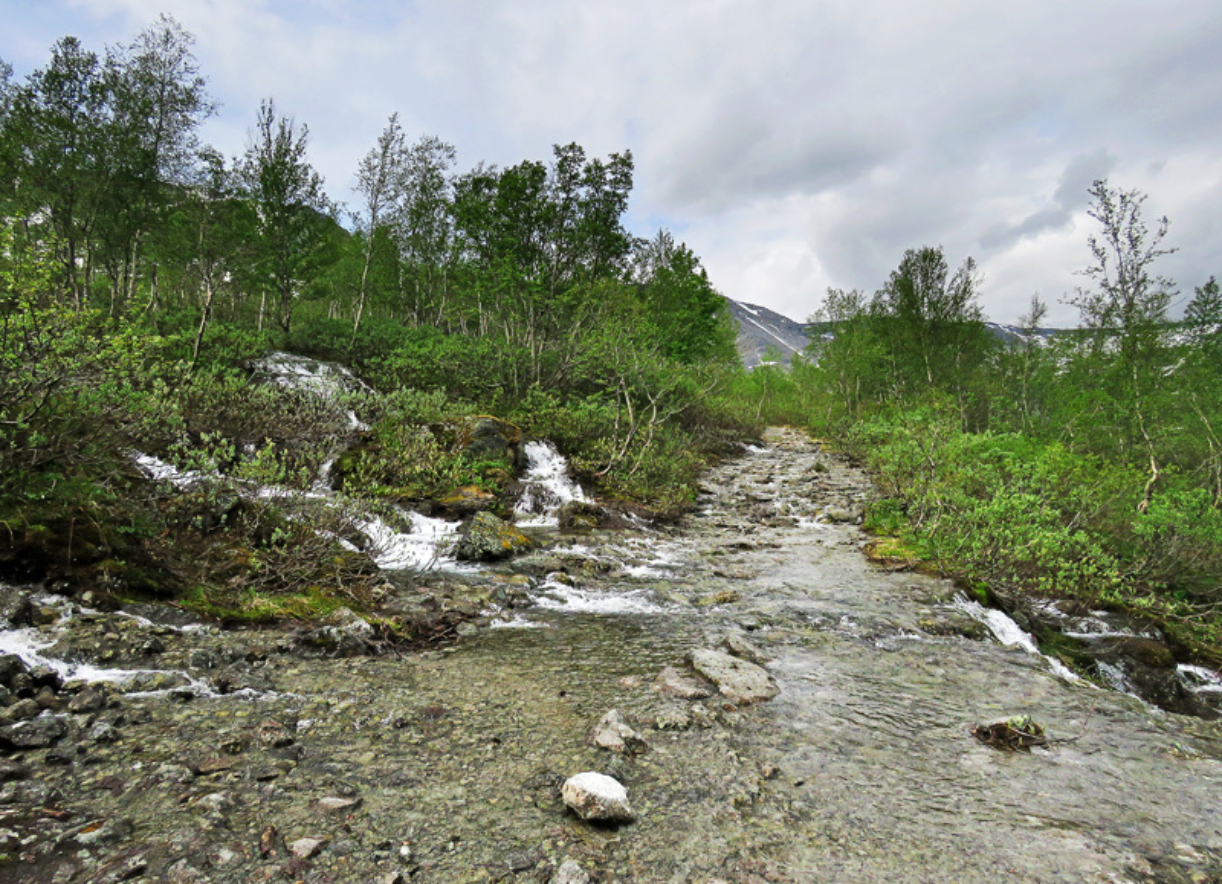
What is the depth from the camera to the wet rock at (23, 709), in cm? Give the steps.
Edges: (0, 717), (39, 704)
Actual span across the line of sight ≈ 34.5 cm
Span in pixels = √((39 - 0)² + (717 - 704)²) = 41 px
Focal length ≈ 520 px
Distance from the camera = focal length · actual span / span in pixels = 520 · 34.5 / 41 = 437.6 cm
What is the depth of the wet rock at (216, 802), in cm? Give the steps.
Edges: (196, 808), (229, 795)
Actual span across the line of sight ≈ 25.5 cm
Span in pixels = √((229 - 196)² + (808 - 795)²) = 35 px
Distance from the camera = focal length · actual span / span in pixels = 520 · 25.5 / 35 = 378.9 cm
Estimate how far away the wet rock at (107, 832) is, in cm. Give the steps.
Edges: (74, 837), (133, 826)
Actual span across the line of sight ≈ 37.9 cm
Span in pixels = √((133 - 74)² + (837 - 826)²) = 60 px
Distance from the camera = focal length · actual span / span in pixels = 520 · 37.9 / 60 = 328.5 cm
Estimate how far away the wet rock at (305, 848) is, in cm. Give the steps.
Edges: (289, 845), (323, 847)
Actual span across the line of sight ≈ 22.5 cm
Span in pixels = √((323 - 289)² + (847 - 845)²) = 34 px
Distance from the camera = focal length · actual span / span in pixels = 520 · 22.5 / 34 = 344.1 cm
